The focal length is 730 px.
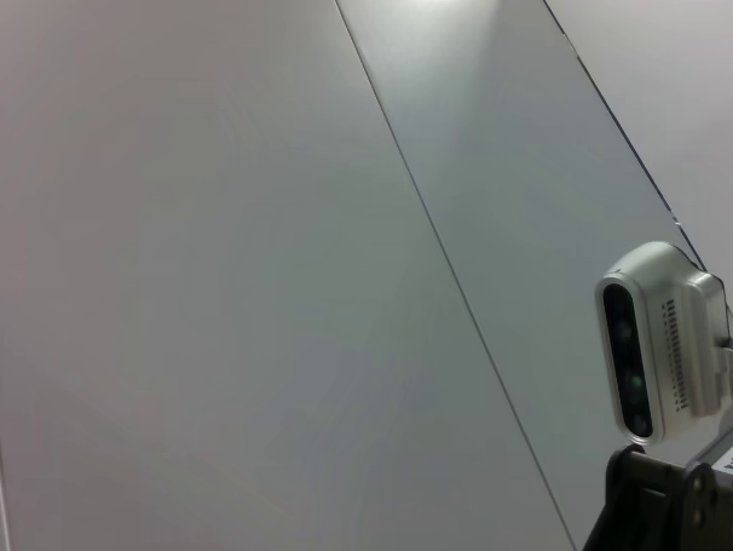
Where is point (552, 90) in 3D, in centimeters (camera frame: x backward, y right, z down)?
(-89.3, 22.3, -22.2)

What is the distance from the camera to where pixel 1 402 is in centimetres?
42.5

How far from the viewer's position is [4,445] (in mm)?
415

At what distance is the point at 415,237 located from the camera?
65.1cm

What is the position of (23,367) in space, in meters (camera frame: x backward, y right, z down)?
(-0.440, -0.203, 0.055)

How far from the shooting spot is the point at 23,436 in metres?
0.421

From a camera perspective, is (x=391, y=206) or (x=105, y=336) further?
(x=391, y=206)

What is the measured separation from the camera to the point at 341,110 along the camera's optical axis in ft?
2.255

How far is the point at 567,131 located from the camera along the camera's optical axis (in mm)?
863

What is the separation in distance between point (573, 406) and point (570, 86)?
45.0cm

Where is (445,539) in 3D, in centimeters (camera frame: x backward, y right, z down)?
(-51.3, 5.5, 18.3)

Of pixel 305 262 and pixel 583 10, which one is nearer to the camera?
pixel 305 262

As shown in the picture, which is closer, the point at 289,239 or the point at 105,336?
the point at 105,336

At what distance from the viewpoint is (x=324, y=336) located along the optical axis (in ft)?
1.808

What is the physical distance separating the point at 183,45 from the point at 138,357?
0.294 meters

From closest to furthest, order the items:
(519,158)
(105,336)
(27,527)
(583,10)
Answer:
(27,527), (105,336), (519,158), (583,10)

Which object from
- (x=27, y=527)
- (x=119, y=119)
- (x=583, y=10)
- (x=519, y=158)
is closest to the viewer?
(x=27, y=527)

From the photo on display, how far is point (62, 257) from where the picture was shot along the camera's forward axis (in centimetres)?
48.6

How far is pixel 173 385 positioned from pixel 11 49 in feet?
0.934

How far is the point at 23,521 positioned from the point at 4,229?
0.187 meters

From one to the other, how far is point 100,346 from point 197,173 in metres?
0.165

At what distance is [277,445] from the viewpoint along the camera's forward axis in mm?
489
